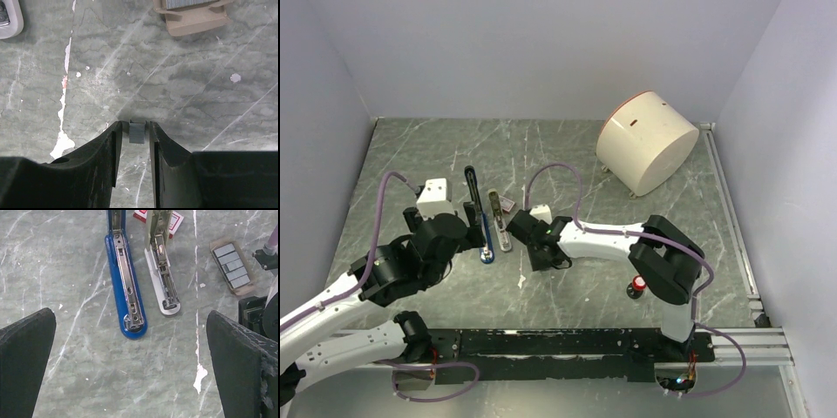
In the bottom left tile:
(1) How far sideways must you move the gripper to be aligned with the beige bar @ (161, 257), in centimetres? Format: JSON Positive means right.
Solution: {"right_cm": 3.3}
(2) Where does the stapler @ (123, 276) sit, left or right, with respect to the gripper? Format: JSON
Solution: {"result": "left"}
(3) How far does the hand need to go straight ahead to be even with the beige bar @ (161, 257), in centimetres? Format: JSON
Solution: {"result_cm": 17.5}
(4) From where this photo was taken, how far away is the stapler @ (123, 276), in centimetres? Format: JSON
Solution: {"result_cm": 35.7}
